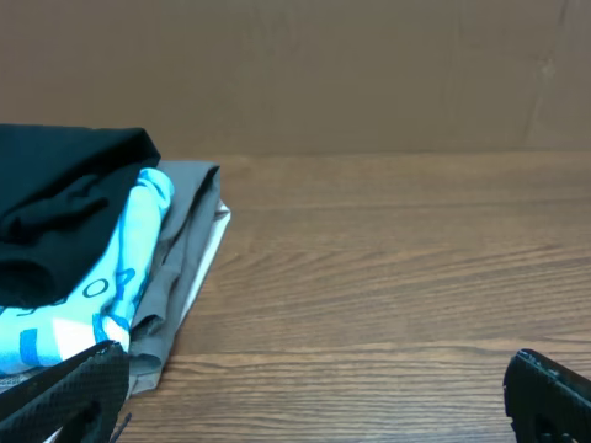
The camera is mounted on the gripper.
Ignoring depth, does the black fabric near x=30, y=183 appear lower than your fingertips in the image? no
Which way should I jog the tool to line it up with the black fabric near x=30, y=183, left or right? left
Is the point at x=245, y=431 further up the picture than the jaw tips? no
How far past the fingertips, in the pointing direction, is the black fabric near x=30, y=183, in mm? 183mm
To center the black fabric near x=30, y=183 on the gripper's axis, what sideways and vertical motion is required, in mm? left by 198mm / down by 23mm
